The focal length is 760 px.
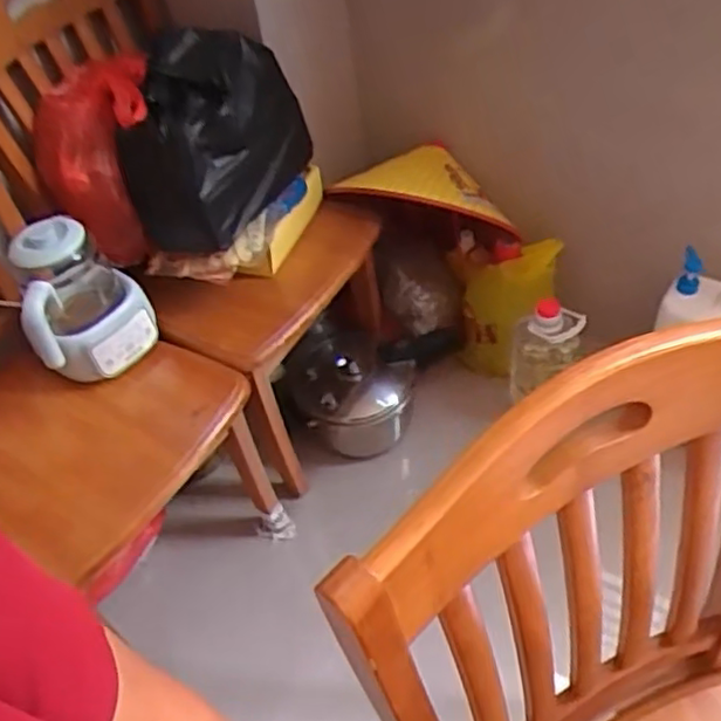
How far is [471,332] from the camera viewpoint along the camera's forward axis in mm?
1605

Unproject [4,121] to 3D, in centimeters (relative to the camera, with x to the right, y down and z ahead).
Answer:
(-55.1, -37.0, 118.1)

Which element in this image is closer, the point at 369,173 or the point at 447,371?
the point at 369,173

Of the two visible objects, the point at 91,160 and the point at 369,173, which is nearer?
the point at 91,160

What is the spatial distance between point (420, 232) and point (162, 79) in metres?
0.607

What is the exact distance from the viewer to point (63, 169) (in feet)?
3.939

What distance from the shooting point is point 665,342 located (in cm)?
50.8

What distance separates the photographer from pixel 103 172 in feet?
3.909

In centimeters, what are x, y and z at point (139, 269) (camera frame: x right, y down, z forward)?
(-36.9, -15.2, 127.6)

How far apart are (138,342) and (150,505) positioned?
274 millimetres

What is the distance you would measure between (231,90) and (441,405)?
767 millimetres

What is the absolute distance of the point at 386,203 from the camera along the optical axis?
1.481 meters

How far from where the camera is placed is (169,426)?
114.3 cm

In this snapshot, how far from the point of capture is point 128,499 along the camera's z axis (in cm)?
106.8

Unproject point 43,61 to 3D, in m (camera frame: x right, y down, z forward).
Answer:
(-0.505, -0.477, 1.219)

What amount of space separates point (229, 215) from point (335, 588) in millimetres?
906

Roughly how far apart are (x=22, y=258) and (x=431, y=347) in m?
0.812

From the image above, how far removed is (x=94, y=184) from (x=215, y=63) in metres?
0.269

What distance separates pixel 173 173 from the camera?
1.158 metres

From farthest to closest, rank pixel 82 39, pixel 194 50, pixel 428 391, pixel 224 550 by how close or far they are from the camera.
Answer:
pixel 428 391 > pixel 224 550 > pixel 82 39 > pixel 194 50

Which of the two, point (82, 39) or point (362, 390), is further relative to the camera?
point (362, 390)

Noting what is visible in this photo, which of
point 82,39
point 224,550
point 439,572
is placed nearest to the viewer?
point 439,572

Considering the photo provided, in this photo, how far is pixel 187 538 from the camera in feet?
4.822
